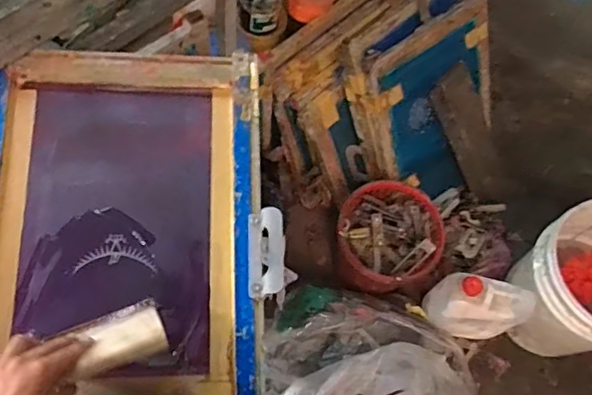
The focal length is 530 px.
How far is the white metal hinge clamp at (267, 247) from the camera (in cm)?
72.1
